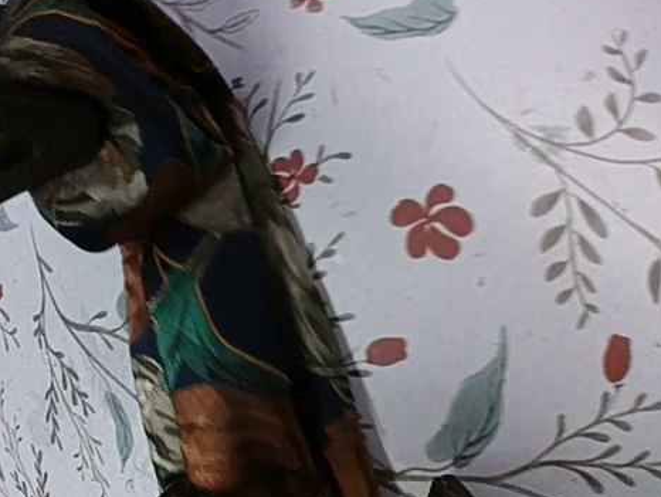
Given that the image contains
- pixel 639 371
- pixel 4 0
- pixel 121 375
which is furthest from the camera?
pixel 4 0

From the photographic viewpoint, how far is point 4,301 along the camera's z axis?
169 mm

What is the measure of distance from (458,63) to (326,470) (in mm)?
95

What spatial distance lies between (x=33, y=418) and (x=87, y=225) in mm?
106

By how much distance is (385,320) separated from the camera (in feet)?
0.341

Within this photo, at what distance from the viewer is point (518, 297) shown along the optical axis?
93 mm

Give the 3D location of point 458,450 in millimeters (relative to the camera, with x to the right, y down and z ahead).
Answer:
(28, 43, 95)

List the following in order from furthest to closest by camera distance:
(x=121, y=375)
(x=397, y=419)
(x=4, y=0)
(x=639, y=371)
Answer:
(x=4, y=0) → (x=121, y=375) → (x=397, y=419) → (x=639, y=371)

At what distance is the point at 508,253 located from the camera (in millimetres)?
94

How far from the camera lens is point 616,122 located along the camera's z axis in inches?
3.36

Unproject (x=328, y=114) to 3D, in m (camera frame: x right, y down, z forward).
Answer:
(0.000, -0.032, 0.112)

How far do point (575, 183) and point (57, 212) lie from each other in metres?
0.119

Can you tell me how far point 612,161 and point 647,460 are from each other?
6.2 centimetres

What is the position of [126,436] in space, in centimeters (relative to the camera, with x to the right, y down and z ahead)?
(-6.4, 5.9, 13.5)

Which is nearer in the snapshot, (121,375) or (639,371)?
(639,371)

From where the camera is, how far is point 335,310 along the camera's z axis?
0.109m

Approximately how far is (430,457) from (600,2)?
4.22 inches

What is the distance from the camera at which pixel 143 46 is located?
9.6 cm

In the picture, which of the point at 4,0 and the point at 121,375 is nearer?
the point at 121,375

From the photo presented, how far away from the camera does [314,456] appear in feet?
0.336

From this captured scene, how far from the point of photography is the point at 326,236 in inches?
4.36

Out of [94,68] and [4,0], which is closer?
[94,68]

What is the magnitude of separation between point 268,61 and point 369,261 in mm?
59
